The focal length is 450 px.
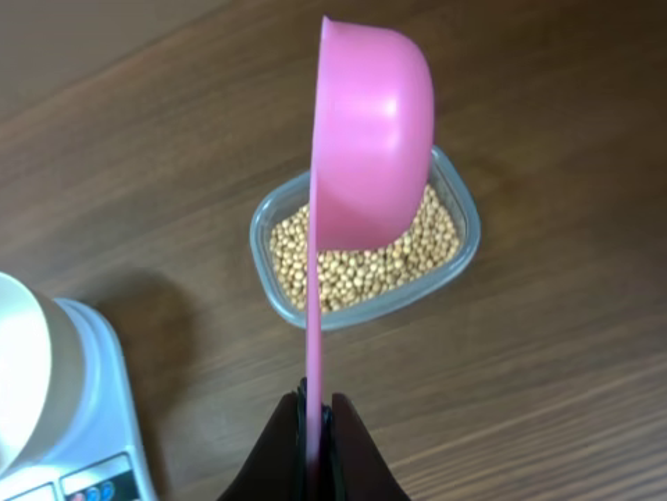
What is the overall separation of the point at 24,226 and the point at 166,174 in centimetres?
17.5

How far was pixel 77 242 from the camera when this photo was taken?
46.0 cm

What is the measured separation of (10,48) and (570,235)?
58.0 cm

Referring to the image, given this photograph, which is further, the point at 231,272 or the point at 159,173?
the point at 159,173

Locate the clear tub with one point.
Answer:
(467, 221)

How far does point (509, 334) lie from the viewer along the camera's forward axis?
356mm

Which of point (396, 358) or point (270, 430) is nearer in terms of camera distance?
point (270, 430)

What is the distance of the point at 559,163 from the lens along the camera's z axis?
0.388m

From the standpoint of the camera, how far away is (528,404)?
0.339 meters

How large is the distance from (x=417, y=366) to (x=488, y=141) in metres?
0.207

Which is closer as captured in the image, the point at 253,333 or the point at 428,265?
the point at 428,265

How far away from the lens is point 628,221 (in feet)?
1.193

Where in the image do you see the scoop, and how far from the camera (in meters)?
(371, 125), 0.107 meters

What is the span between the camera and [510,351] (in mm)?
352

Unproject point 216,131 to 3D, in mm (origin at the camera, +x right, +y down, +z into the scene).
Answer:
(-123, -124, 467)

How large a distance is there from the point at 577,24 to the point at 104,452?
22.30 inches

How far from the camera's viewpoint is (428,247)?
34.6 cm

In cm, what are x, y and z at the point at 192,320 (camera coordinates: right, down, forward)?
(-13.0, 6.5, 40.9)

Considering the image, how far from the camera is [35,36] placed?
46.1cm
